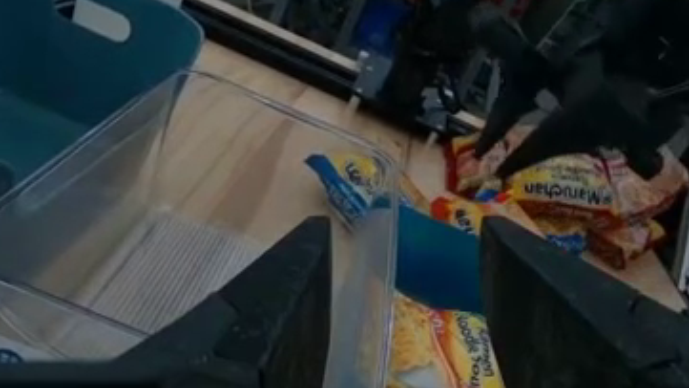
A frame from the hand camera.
1. Which is closer to the camera if you compare the spot at pixel column 86, row 270 and the spot at pixel column 520, row 239? Reply in plain English.
The spot at pixel column 520, row 239, by the look of it.
2. Depth to the spot at pixel column 392, row 62, please. Use millimetres. Answer in a sentence.
It's 791 millimeters away.
3. depth from camera for the spot at pixel column 676, row 291
Use millimetres. Answer in a sentence.
Its depth is about 700 millimeters.
4. From where this photo was taken, how far away is the spot at pixel column 554, row 64 in millimetres? Tell me briefly.
About 439 millimeters from the camera.
5. Could you estimate how far the spot at pixel column 111, row 14 is from the camera in millimetres? Tell me briefly.
Roughly 439 millimeters from the viewpoint.
6. What's the as-the-crow-flies distance from the spot at pixel column 554, row 64 to the spot at pixel column 86, row 270 in millimetres? Answer in a sentence.
It comes to 337 millimeters.
7. What's the as-the-crow-flies distance from the spot at pixel column 520, row 239 to the spot at pixel column 111, row 14 in millimetres? Answer in a sentence.
That's roughly 419 millimeters.
8. How far away from the viewer does the spot at pixel column 195, row 86 sit in millimetres? Tell me briefly.
Approximately 490 millimeters.
